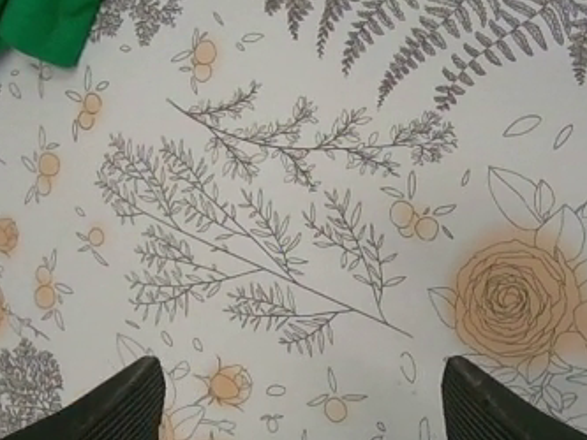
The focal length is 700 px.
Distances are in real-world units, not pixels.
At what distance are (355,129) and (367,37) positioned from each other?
33 millimetres

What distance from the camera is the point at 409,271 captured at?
0.797 feet

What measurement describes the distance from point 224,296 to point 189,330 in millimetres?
22

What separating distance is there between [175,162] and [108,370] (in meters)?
0.097

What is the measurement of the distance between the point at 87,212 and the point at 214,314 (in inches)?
3.10

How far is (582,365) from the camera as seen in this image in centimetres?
21.6

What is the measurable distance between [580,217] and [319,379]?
0.109m

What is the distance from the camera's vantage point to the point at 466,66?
237 mm

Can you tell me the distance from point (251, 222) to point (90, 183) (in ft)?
0.274

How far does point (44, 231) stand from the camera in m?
0.321

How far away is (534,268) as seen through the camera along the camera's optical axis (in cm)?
22.4

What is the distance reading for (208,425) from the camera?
0.916 feet

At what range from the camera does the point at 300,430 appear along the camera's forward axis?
0.260 m

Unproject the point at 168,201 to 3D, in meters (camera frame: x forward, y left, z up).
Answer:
(0.291, 0.052, 0.007)

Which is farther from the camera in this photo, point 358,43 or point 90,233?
point 90,233

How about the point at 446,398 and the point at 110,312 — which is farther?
the point at 110,312

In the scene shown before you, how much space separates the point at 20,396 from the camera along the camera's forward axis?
32.7 centimetres

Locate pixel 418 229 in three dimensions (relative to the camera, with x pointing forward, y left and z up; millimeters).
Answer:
(242, -44, -4)

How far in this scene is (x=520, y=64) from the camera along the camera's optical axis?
0.229 metres

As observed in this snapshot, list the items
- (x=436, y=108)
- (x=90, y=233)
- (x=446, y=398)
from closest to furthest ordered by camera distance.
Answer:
(x=446, y=398)
(x=436, y=108)
(x=90, y=233)

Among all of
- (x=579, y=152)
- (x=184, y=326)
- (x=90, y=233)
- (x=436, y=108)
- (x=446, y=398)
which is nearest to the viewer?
(x=446, y=398)

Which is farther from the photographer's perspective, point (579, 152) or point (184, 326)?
point (184, 326)

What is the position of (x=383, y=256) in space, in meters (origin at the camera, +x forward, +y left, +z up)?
(0.248, -0.032, -0.013)
